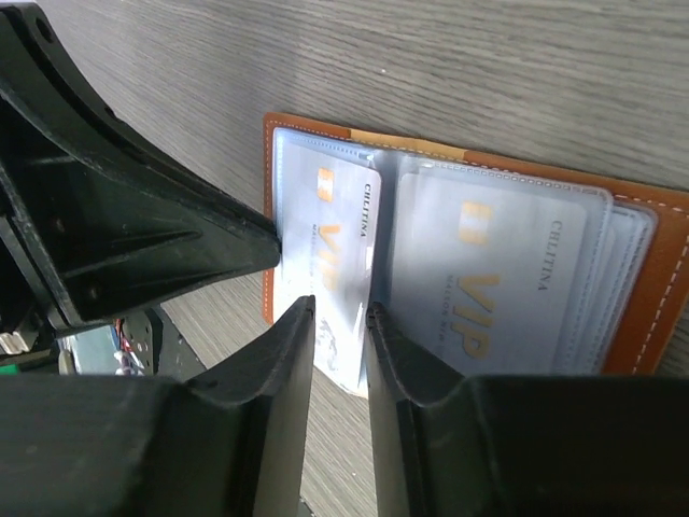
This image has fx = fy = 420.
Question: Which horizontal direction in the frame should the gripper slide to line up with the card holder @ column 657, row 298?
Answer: right

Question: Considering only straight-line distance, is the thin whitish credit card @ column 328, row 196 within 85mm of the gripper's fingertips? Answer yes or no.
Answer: Yes.

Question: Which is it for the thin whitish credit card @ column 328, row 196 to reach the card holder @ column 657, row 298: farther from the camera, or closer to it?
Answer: closer

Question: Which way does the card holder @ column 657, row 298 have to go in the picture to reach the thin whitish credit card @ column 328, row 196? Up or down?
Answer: up

